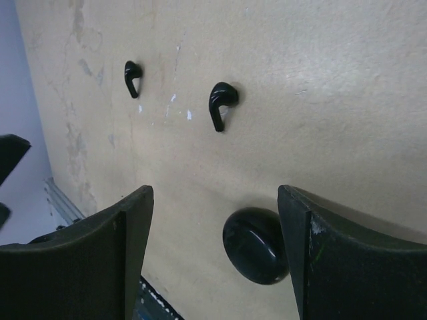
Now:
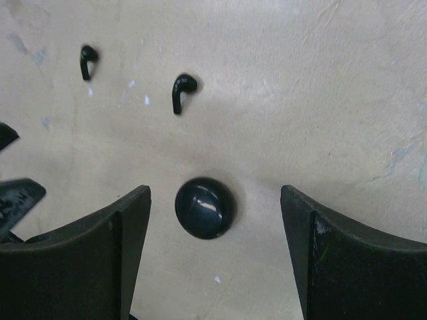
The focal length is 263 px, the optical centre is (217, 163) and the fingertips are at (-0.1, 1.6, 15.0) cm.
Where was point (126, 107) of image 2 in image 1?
[171, 123]
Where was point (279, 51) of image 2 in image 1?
[344, 35]
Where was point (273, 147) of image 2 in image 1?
[335, 163]
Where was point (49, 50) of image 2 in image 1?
[105, 70]
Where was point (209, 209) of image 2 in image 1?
[260, 248]
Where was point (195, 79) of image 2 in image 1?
[235, 88]
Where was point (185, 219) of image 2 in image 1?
[235, 254]
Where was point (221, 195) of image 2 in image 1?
[273, 228]
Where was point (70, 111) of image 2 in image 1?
[127, 129]
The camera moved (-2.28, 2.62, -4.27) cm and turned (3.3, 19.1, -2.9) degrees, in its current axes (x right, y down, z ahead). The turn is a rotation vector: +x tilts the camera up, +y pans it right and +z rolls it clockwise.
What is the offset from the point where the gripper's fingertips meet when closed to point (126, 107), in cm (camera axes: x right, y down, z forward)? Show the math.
Match in image 1: (171, 123)
Lens distortion: small
Without the rotation = (171, 123) rotated by (-3.3, -19.1, 2.9) degrees = (74, 130)
Parallax in x = 74 - 126 = -52 px
Pixels from centre = 74 - 217 = -143 px
Depth = (focal length × move right - pixels from centre × move ahead) / parallax = (263 × (-2.28) - (-143) × (-4.27)) / (-52) = (-599.64 - 610.61) / (-52) = -1210.25 / (-52) = 23.3 cm
Right of the camera = (x - centre x) × depth / focal length = (126 - 217) × 23.3 / 263 = -8.1 cm
Down from the camera = (y - centre y) × depth / focal length = (107 - 163) × 23.3 / 263 = -5.0 cm
Offset = (right, down, depth) - fingertips = (-8.1, -5.0, 23.3) - (-0.1, 1.6, 15.0) = (-8.0, -6.6, 8.3) cm
Between the fingers? no
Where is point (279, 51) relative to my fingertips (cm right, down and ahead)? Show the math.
Match in image 1: (344, 35)
Lens distortion: small
Without the rotation = (344, 35) rotated by (-3.3, -19.1, 2.9) degrees = (251, 68)
Parallax in x = 251 - 279 = -28 px
Pixels from centre = 251 - 217 = 34 px
Depth = (focal length × move right - pixels from centre × move ahead) / parallax = (263 × (-2.28) - 34 × (-4.27)) / (-28) = (-599.64 - (-145.18)) / (-28) = -454.46 / (-28) = 16.2 cm
Right of the camera = (x - centre x) × depth / focal length = (279 - 217) × 16.2 / 263 = 3.8 cm
Down from the camera = (y - centre y) × depth / focal length = (51 - 163) × 16.2 / 263 = -6.9 cm
Offset = (right, down, depth) - fingertips = (3.8, -6.9, 16.2) - (-0.1, 1.6, 15.0) = (3.9, -8.5, 1.2) cm
Between the fingers? no
